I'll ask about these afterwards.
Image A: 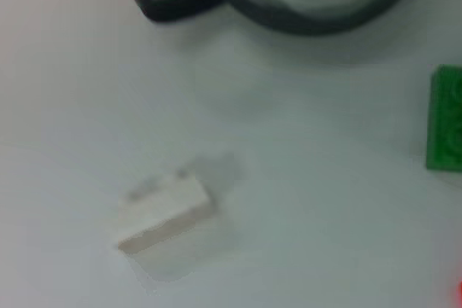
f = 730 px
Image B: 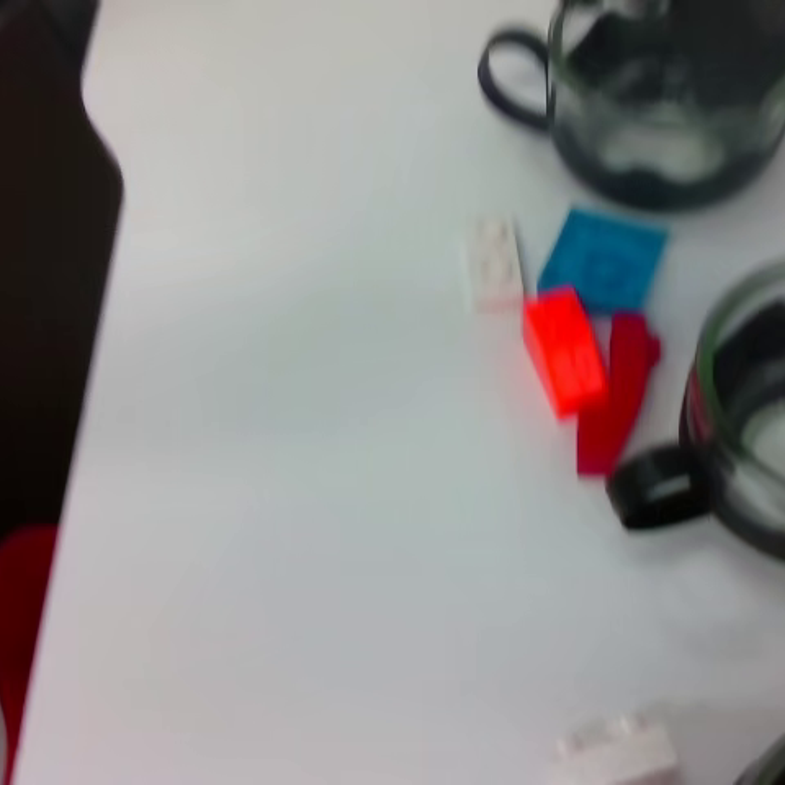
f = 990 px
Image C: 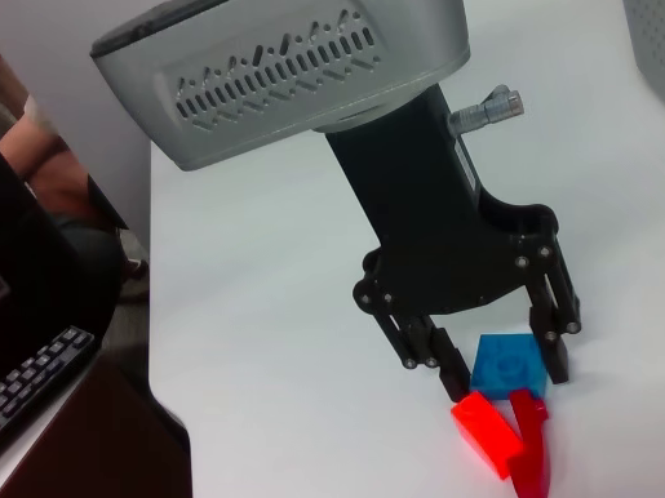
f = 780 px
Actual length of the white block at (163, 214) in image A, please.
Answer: It's 32 mm long.
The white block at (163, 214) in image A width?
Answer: About 16 mm across.
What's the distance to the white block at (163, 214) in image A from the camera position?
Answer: Close to 219 mm.
